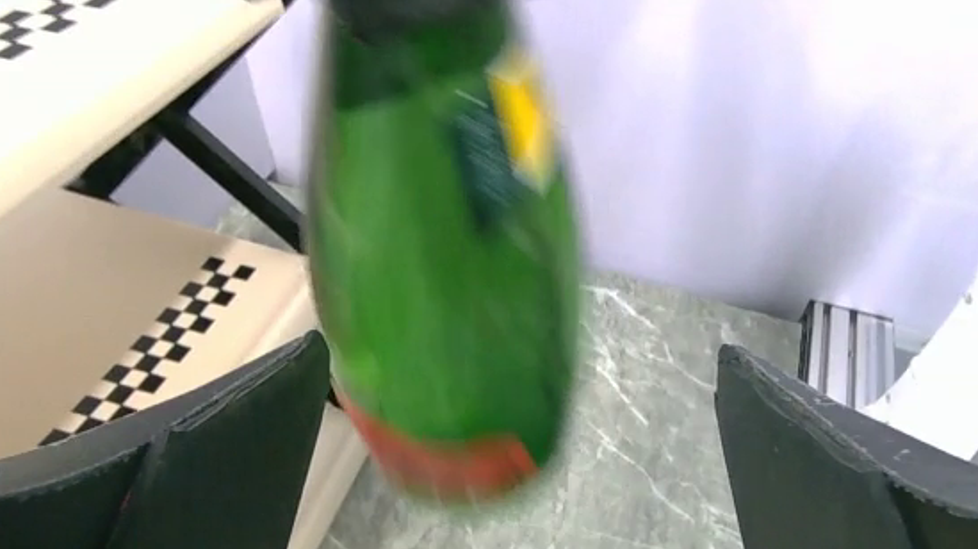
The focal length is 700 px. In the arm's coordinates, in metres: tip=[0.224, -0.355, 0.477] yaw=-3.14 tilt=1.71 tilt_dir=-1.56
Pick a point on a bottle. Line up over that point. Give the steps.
Bottle: at (440, 234)
Spot straight below the gripper: (516, 485)
Offset right in the image ≈ -0.018 m
Offset up in the image ≈ 0.013 m
Image right, in the arm's axes = (cos(yaw), sin(yaw)) = (cos(-3.14), sin(-3.14)) = (-1.000, -0.002)
Image up, in the arm's axes = (-sin(yaw), cos(yaw)) = (0.002, -1.000)
Move = offset right × image right + offset up × image up = -0.018 × (-1.000, -0.002) + 0.013 × (0.002, -1.000) = (0.018, -0.013) m
Target = tip + move = (0.224, -0.355) + (0.018, -0.013) = (0.242, -0.368) m
Length of the move = √(0.018² + (-0.013)²) = 0.022 m
Lined up to begin with (within 0.02 m)? 0.022 ≥ 0.02, so no
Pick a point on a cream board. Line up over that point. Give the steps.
Cream board: at (81, 82)
Spot straight below the gripper: (516, 485)
Offset right in the image ≈ -0.178 m
Offset up in the image ≈ 0.147 m
Image right, in the arm's axes = (cos(yaw), sin(yaw)) = (cos(-3.14), sin(-3.14)) = (-1.000, -0.002)
Image up, in the arm's axes = (-sin(yaw), cos(yaw)) = (0.002, -1.000)
Move = offset right × image right + offset up × image up = -0.178 × (-1.000, -0.002) + 0.147 × (0.002, -1.000) = (0.178, -0.147) m
Target = tip + move = (0.224, -0.355) + (0.178, -0.147) = (0.402, -0.502) m
Length of the move = √(0.178² + (-0.147)²) = 0.231 m
Lined up to begin with (within 0.02 m)? 0.231 ≥ 0.02, so no
